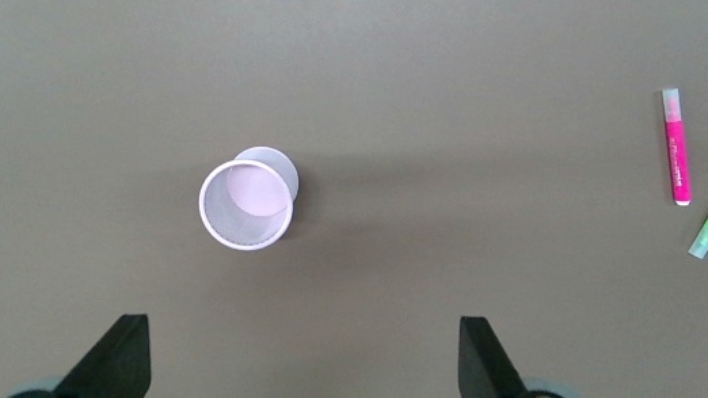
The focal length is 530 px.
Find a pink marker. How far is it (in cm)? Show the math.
Pixel: (677, 151)
Edge pixels: (670, 88), (683, 206)
Apparent size = √((683 − 670)² + (206 − 88)²) = 119 px
Real size ≈ 13.2 cm
Depth = focal length × real size ÷ apparent size = 530 × 13.2 ÷ 119 = 58.8 cm
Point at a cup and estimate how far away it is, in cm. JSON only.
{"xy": [248, 194], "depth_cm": 59.8}
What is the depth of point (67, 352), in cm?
63.9
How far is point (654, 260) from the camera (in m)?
0.599
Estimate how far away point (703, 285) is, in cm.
60.2
